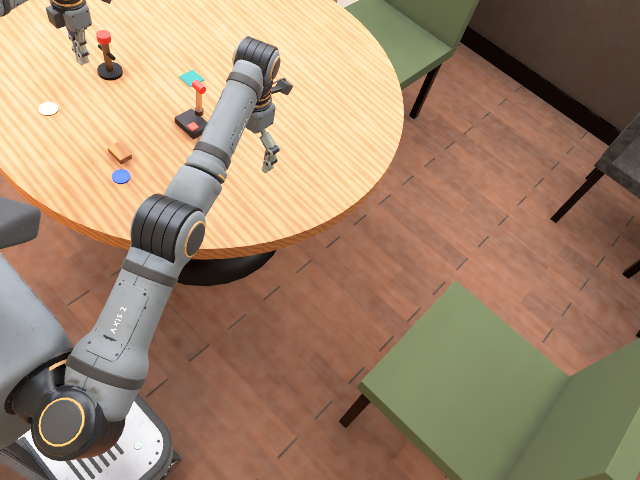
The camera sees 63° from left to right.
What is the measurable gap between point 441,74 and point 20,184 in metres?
2.361

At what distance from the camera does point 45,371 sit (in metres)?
0.719

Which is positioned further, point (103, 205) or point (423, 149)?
point (423, 149)

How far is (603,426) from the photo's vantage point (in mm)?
1097

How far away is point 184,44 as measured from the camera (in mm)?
1626

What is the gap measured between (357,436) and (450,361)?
1.631 ft

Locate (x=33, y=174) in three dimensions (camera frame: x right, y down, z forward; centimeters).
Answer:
(-69.8, -16.0, 127.9)

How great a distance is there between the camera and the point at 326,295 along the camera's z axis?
208.6cm

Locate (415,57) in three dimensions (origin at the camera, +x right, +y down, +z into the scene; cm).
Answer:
(41.4, -79.2, 227.7)

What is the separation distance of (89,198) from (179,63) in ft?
1.787

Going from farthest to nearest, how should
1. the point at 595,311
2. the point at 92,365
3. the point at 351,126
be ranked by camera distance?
the point at 595,311 > the point at 351,126 > the point at 92,365

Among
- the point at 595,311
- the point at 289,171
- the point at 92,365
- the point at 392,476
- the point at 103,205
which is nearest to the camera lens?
the point at 92,365

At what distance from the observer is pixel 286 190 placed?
54.84 inches

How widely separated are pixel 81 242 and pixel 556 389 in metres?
1.734

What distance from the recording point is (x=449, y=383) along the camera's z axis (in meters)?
1.496

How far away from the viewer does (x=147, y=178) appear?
1.333 metres

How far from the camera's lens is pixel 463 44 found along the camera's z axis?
3.169 m

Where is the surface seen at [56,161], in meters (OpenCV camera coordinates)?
(-0.658, -0.196, 1.311)

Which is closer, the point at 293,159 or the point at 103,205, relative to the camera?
the point at 103,205

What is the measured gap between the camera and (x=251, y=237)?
1.295 metres

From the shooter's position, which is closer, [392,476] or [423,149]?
[392,476]

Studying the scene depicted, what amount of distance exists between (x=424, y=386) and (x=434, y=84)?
6.407ft

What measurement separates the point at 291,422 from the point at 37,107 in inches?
48.91
